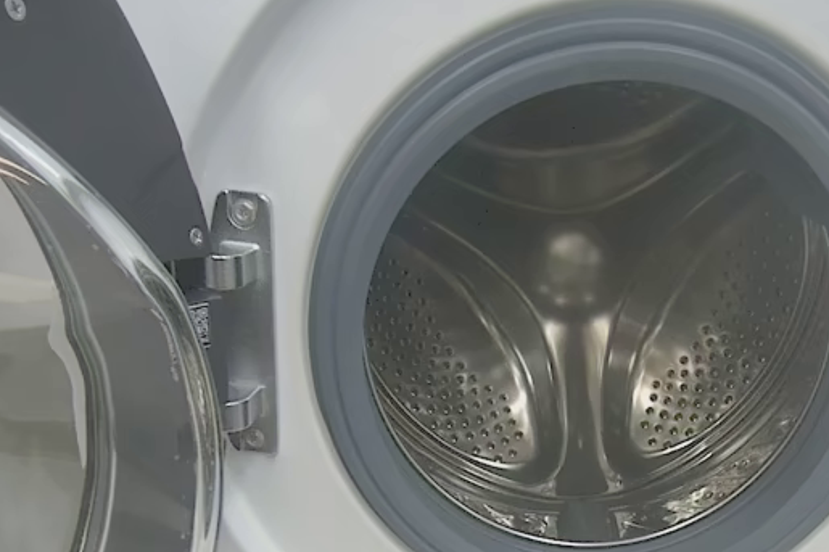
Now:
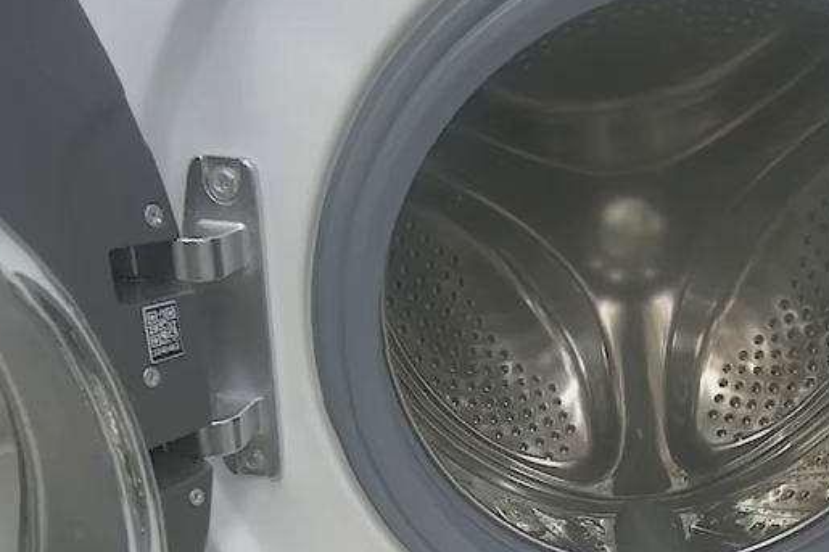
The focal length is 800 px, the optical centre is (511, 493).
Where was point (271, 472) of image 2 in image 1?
[268, 449]
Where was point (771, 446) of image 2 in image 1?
[695, 454]
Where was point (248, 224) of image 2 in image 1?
[262, 246]
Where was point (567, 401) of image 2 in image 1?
[516, 410]
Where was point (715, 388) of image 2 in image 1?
[646, 402]
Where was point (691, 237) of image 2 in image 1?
[624, 269]
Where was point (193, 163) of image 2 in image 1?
[220, 195]
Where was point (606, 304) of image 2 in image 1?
[551, 325]
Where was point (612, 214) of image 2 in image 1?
[557, 247]
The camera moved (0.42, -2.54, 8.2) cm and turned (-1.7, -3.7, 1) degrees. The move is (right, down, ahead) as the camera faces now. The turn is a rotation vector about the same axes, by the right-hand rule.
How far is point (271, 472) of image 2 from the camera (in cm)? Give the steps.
In image 1: (268, 449)
Lens distortion: small
Without the rotation = (268, 449) rotated by (1.7, 3.7, -1) degrees = (322, 430)
Parallax in x = 322 - 271 = 51 px
Pixels from centre = 322 - 511 = -189 px
Depth = (focal length * move right - pixels from centre * move ahead) / parallax = (800 * 0.42 - (-189) * 8.2) / 51 = (336 - (-1549.8)) / 51 = 1885.8 / 51 = 37.0 cm
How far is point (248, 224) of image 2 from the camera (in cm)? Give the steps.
In image 1: (262, 246)
Lens distortion: small
Without the rotation = (262, 246) rotated by (1.7, 3.7, -1) degrees = (311, 228)
Parallax in x = 311 - 248 = 63 px
Pixels from centre = 311 - 511 = -200 px
Depth = (focal length * move right - pixels from centre * move ahead) / parallax = (800 * 0.42 - (-200) * 8.2) / 63 = (336 - (-1640)) / 63 = 1976 / 63 = 31.4 cm
